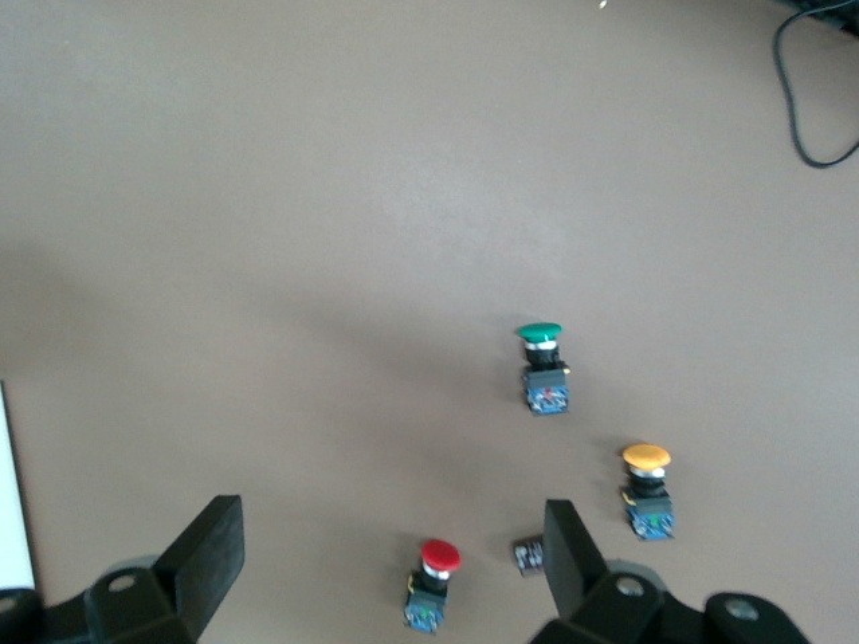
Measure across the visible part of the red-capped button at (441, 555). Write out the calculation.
Real size ≈ 3.8 cm
Endpoints: (421, 549), (460, 562)
Apparent size = √((460 - 421)² + (562 - 549)²) = 41 px
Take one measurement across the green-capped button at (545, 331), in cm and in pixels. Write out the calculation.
Real size ≈ 3.6 cm
Endpoints: (520, 335), (561, 329)
Apparent size = √((561 - 520)² + (335 - 329)²) = 41 px
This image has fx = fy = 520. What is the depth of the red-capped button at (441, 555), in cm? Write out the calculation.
Distance = focal length · real size / apparent size = 520 · 3.8 / 41 = 48.2 cm
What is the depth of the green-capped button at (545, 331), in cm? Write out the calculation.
Distance = focal length · real size / apparent size = 520 · 3.6 / 41 = 45.7 cm
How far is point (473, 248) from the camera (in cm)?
47.7
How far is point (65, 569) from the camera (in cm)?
53.4
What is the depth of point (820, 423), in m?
0.472
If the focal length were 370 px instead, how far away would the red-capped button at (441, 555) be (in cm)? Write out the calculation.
Distance = focal length · real size / apparent size = 370 · 3.8 / 41 = 34.3 cm
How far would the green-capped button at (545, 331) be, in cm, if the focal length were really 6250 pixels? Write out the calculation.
Distance = focal length · real size / apparent size = 6250 · 3.6 / 41 = 548.8 cm
